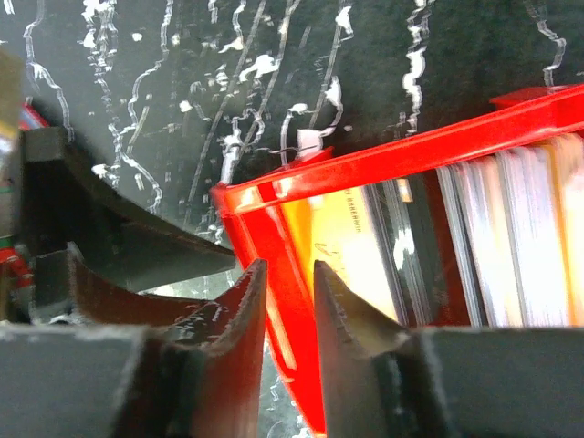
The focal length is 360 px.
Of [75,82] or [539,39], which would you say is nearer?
[539,39]

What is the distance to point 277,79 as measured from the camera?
0.622 feet

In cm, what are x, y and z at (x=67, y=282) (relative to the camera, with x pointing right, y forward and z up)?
(-6.4, 10.0, -1.7)

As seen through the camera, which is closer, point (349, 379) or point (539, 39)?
point (349, 379)

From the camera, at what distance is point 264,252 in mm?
178

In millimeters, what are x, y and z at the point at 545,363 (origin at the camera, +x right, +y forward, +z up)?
(23, 32, -13)

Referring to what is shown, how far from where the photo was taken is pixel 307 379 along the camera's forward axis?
190 mm

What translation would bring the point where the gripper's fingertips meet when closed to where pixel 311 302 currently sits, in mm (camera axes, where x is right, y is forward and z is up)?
(11, 47, -24)

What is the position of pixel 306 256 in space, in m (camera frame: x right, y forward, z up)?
(0.006, 0.197, -0.019)

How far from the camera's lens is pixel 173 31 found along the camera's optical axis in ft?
0.656

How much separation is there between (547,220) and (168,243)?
0.167 metres

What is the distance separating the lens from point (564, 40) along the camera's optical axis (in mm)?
146

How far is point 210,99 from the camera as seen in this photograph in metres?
0.206

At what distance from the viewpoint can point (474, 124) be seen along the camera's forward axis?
98 mm

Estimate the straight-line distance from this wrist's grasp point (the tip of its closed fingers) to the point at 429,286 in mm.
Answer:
73

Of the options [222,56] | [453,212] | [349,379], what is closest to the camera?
[349,379]

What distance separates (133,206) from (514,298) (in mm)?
173

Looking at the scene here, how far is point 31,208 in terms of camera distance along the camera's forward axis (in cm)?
12.3

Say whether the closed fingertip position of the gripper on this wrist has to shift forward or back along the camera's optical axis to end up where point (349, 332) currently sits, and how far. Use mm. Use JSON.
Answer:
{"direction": "back", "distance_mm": 75}

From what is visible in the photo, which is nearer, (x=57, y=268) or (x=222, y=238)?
(x=57, y=268)

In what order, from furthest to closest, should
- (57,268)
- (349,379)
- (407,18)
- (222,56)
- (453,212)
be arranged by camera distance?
(222,56)
(407,18)
(453,212)
(57,268)
(349,379)

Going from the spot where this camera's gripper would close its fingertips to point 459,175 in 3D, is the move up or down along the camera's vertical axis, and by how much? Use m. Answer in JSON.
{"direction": "up", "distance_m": 0.037}

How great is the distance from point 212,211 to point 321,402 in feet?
0.424

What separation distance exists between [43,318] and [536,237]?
15.9cm

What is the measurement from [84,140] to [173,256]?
12.3cm

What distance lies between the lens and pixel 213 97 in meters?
0.204

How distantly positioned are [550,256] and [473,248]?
2.6cm
